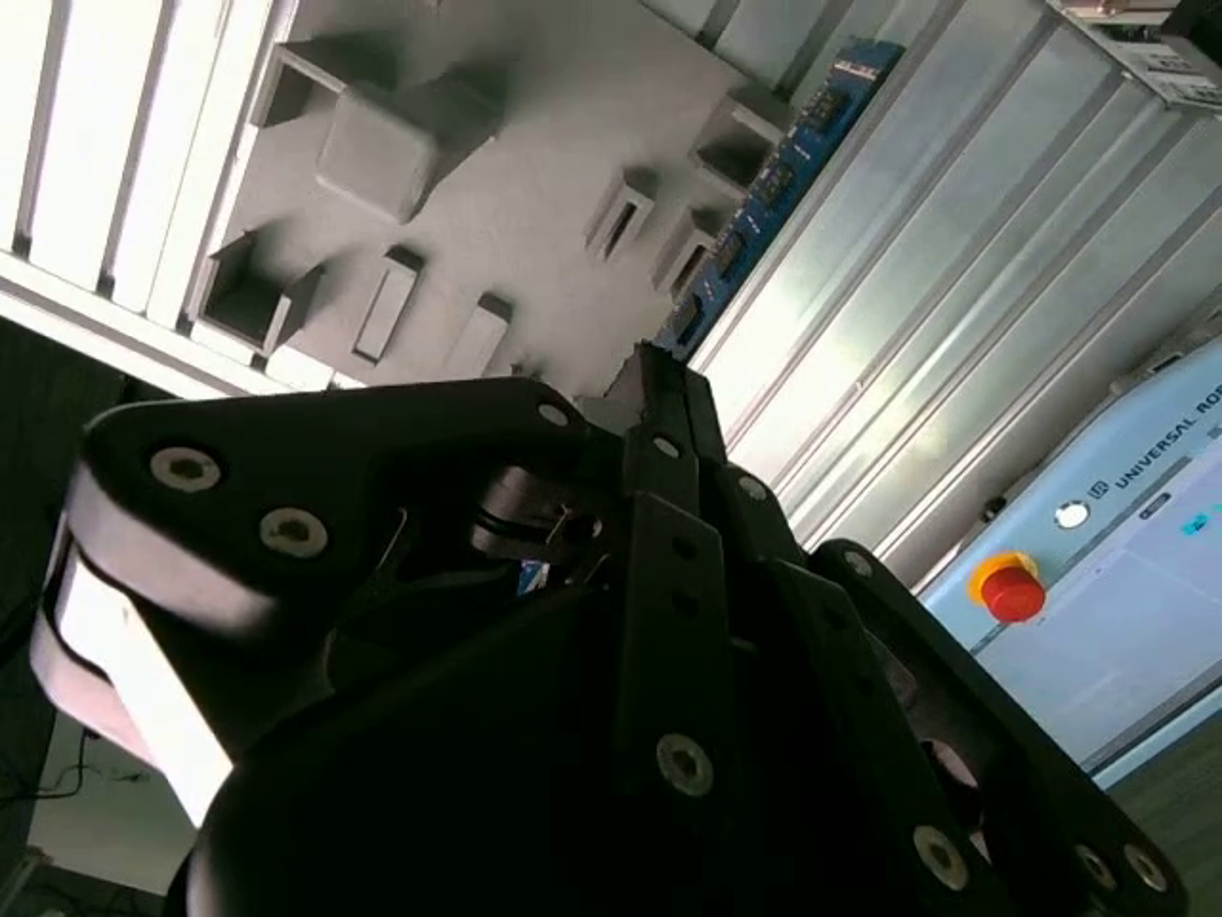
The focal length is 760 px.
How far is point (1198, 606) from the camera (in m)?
0.431
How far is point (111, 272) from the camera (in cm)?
37.3
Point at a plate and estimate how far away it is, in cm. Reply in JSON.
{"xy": [497, 170], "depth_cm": 33.6}
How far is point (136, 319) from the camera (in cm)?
38.3
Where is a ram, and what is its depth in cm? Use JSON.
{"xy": [764, 191], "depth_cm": 17.5}
